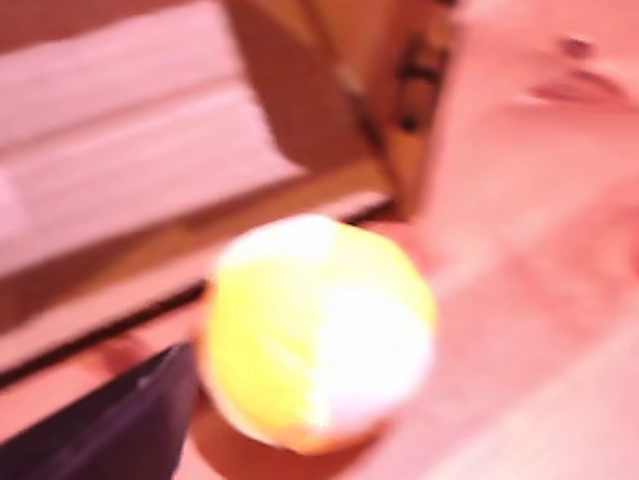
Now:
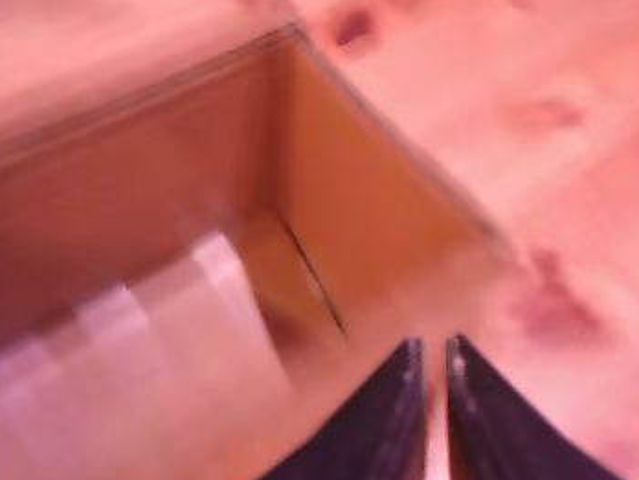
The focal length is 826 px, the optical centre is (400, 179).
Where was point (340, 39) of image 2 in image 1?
out of view
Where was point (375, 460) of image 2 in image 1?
on the gripper
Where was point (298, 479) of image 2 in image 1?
on the gripper
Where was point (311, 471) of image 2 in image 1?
on the gripper
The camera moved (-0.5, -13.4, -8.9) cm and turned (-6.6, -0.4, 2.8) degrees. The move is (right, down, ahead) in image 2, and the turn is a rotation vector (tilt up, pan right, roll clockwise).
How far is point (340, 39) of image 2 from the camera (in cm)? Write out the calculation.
In image 1: out of view, so can't triangulate
Depth ≈ 48.7 cm
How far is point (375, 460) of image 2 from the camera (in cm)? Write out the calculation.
In image 1: it moves with the camera, so can't triangulate
Depth ≈ 8.9 cm
